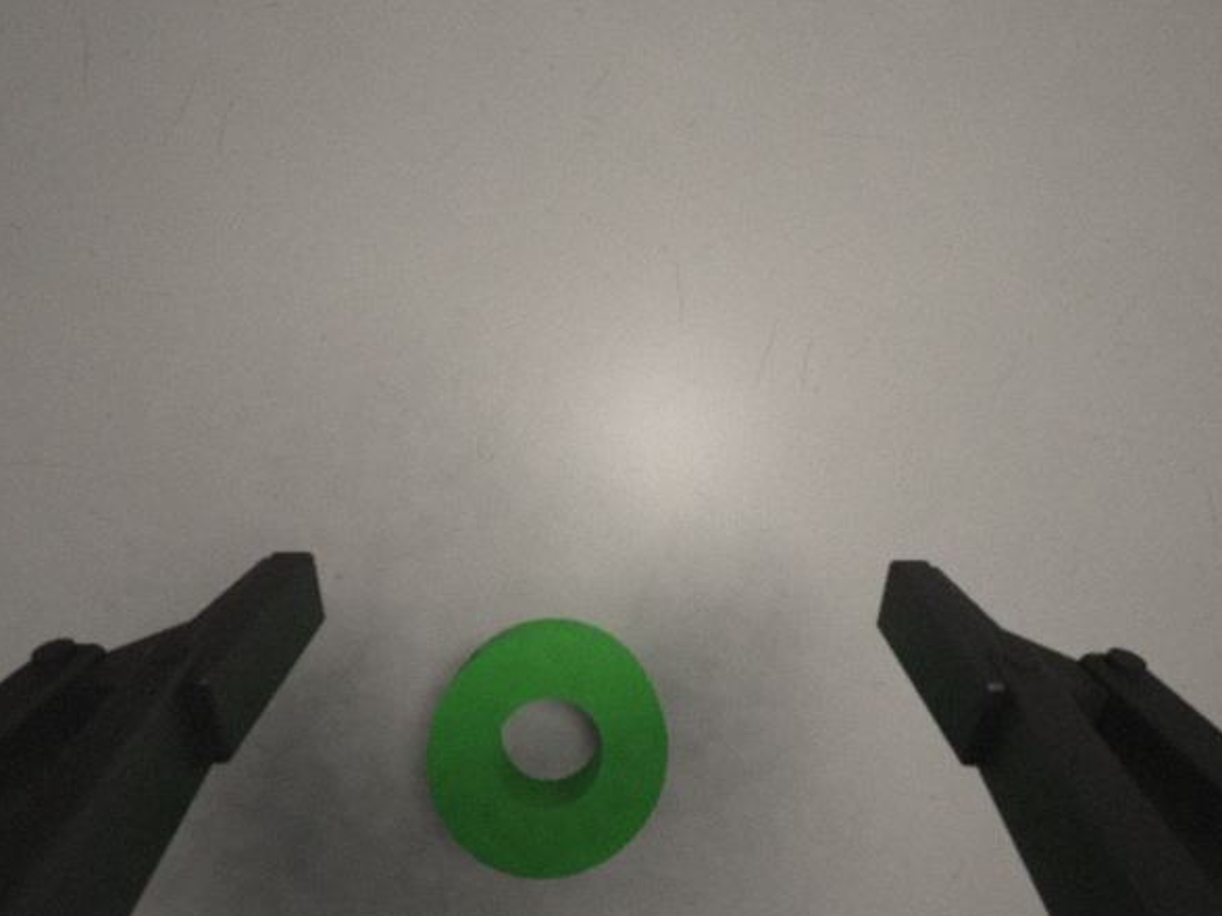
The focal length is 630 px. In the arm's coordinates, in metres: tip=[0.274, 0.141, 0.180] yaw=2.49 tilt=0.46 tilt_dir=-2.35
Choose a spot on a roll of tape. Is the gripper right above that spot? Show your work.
Roll of tape: pixel (523, 804)
Where the gripper would land: (588, 546)
Gap right in the image ≈ -0.019 m
Gap up in the image ≈ -0.074 m
Image right, in the arm's axes = (cos(yaw), sin(yaw)) = (cos(2.49), sin(2.49)) = (-0.795, 0.606)
Image up, in the arm's axes = (-sin(yaw), cos(yaw)) = (-0.606, -0.795)
Move = gap right * image right + gap up * image up = -0.019 * (-0.795, 0.606) + (-0.074) * (-0.606, -0.795) = (0.060, 0.047) m
Target = tip + move = (0.274, 0.141) + (0.060, 0.047) = (0.334, 0.188) m
Distance to move = sqrt(0.060^2 + 0.047^2) = 0.076 m
Lined up (within 0.02 m)? 0.076 >= 0.02, so no
